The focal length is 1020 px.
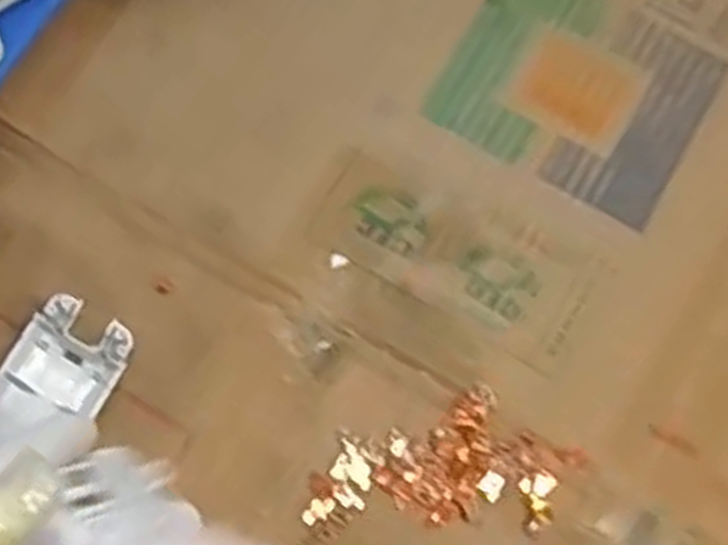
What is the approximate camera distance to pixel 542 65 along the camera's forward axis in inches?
21.02

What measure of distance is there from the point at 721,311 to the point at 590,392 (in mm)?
72

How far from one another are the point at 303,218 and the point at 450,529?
0.150 meters

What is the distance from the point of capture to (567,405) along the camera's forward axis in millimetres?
480

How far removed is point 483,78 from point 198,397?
7.97 inches

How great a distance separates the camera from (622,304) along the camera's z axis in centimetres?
50.4

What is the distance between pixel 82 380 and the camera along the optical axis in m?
0.425

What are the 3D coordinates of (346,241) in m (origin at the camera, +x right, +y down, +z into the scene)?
(-0.012, -0.013, 0.479)

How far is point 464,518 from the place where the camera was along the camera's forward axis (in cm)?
45.0

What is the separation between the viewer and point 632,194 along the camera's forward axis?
52.3 centimetres

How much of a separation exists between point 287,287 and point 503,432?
0.110 metres

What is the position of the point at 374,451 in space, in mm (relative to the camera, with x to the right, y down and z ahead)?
(1, 77, 449)

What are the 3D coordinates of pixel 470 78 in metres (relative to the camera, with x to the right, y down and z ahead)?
(0.041, -0.088, 0.521)

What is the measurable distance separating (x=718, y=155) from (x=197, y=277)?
244 millimetres

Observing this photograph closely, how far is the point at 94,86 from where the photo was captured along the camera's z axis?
1.557 ft

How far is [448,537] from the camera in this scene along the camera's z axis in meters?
0.447

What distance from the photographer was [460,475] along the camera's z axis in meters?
0.455

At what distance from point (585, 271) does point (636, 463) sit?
8.7cm
